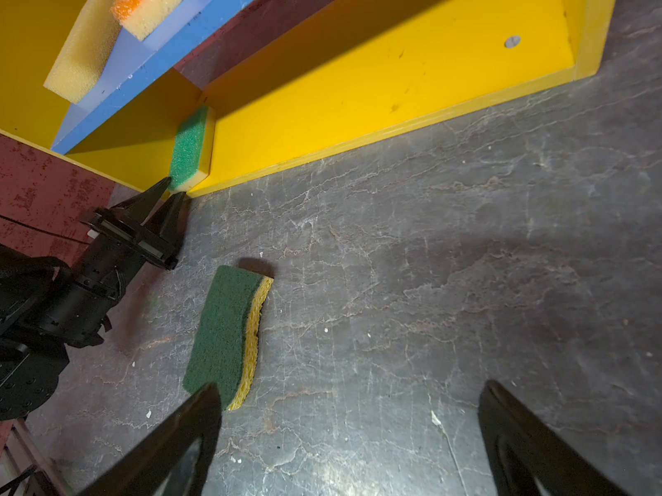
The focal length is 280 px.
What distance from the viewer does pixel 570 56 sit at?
0.163m

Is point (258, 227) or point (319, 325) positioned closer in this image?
point (319, 325)

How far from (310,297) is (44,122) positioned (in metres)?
0.366

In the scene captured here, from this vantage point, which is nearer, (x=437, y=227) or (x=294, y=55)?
(x=437, y=227)

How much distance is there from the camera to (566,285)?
5.69 inches

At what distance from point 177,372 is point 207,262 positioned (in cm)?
11.7

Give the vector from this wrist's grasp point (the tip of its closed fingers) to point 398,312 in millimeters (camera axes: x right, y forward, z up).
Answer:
(42, 99, 7)

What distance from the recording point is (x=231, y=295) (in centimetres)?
26.8

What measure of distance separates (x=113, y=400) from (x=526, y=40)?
56.2 cm

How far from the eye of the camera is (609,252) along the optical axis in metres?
0.138

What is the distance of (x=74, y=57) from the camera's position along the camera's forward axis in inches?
10.87

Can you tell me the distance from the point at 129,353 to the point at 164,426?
1.308 ft

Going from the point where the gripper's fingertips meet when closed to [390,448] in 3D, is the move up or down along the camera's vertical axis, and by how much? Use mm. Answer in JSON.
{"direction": "down", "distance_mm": 67}

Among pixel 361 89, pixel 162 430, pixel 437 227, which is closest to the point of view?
pixel 162 430

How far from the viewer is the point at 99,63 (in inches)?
11.29

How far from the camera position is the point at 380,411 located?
0.184 m

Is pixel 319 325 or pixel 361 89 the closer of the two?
pixel 319 325

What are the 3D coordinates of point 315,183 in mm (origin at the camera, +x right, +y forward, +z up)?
(-14, 279, 61)

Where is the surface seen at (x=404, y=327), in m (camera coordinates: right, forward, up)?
(0.051, 0.189, -0.051)

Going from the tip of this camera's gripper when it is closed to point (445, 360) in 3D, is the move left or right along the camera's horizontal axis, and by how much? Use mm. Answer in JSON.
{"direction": "right", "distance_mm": 65}

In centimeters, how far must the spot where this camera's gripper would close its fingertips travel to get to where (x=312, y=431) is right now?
13.7

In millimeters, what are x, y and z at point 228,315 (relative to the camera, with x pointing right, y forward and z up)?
(-93, 263, -57)

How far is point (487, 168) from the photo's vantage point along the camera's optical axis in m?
0.186

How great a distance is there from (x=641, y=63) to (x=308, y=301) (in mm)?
263

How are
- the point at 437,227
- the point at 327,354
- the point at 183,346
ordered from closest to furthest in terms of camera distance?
the point at 437,227 → the point at 327,354 → the point at 183,346

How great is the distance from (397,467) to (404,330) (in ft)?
0.246

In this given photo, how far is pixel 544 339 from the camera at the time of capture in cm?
14.4
